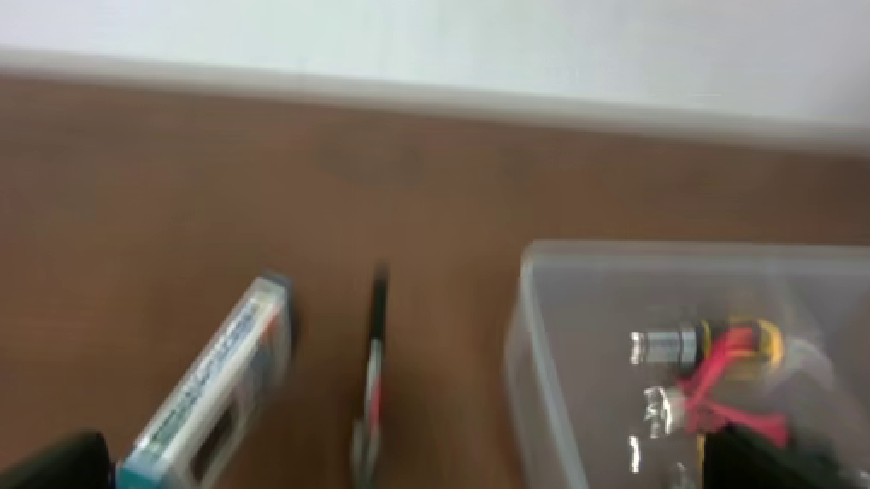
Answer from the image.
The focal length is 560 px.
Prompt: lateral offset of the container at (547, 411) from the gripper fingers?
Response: 6.4 centimetres right

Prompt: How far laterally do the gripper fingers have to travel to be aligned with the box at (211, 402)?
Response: 11.4 centimetres left

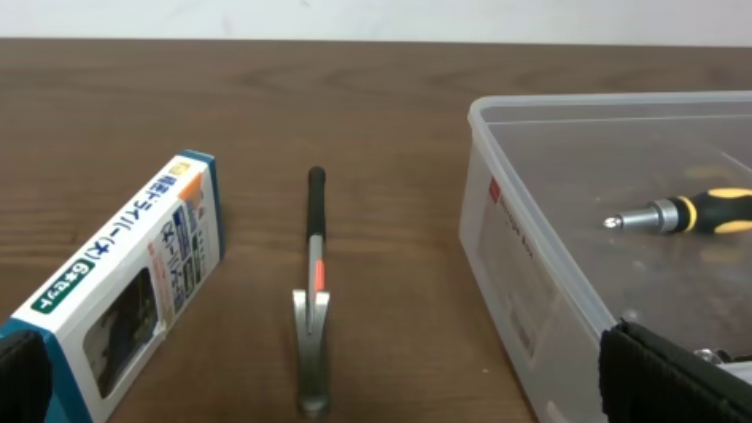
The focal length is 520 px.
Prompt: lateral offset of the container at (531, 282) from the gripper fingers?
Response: 8.7 centimetres right

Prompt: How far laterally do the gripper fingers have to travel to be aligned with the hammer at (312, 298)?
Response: 1.4 centimetres left

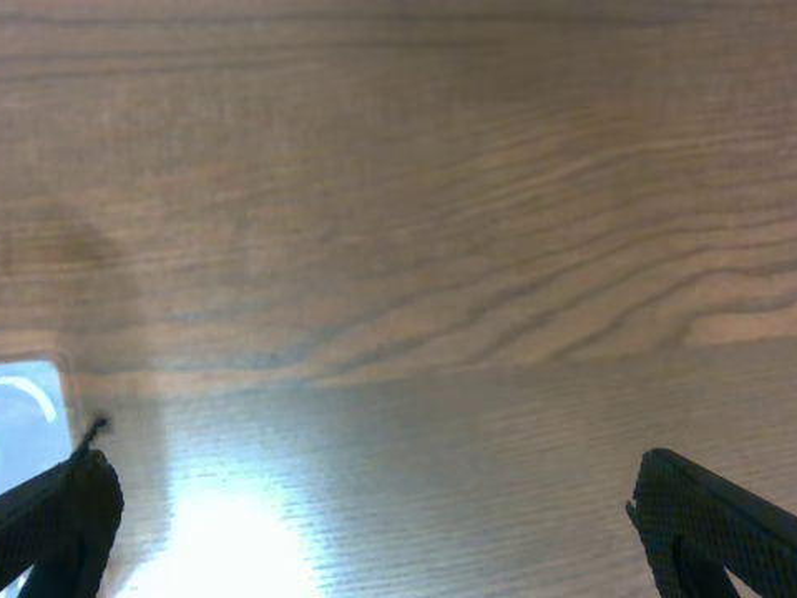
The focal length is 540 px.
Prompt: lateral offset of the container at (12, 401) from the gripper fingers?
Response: 21.5 centimetres left

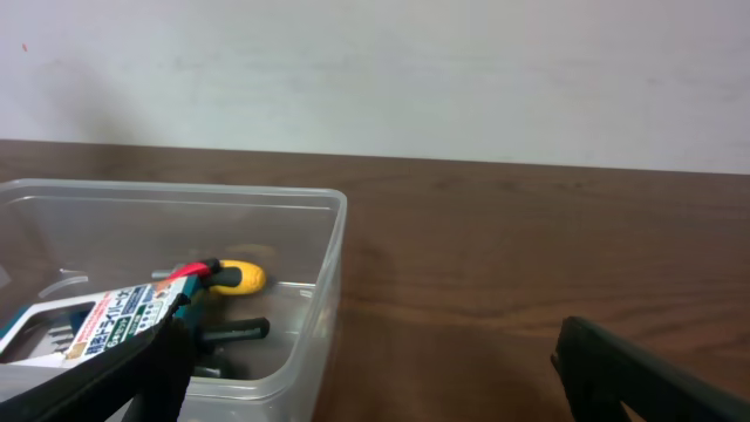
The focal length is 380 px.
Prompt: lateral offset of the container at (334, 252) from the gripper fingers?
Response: 2.5 centimetres left

